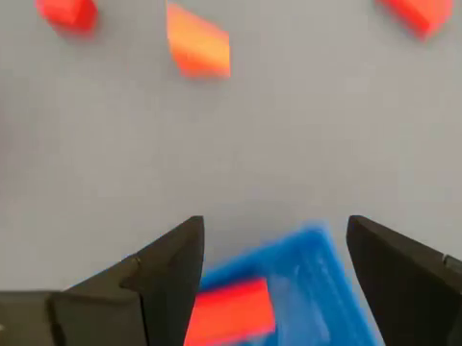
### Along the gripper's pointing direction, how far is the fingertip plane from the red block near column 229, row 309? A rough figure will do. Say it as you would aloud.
five centimetres

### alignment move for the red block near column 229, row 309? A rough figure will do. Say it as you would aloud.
left: two centimetres, then down: nine centimetres

